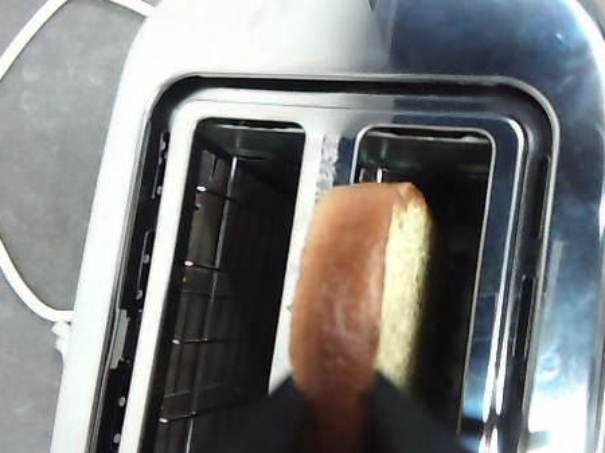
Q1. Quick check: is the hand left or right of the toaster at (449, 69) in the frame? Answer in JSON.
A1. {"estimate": "left"}

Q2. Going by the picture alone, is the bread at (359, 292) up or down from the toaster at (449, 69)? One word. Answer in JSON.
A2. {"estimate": "down"}

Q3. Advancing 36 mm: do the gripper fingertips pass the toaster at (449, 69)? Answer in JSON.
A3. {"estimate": false}

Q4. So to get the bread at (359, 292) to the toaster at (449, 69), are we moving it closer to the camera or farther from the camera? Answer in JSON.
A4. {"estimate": "farther"}

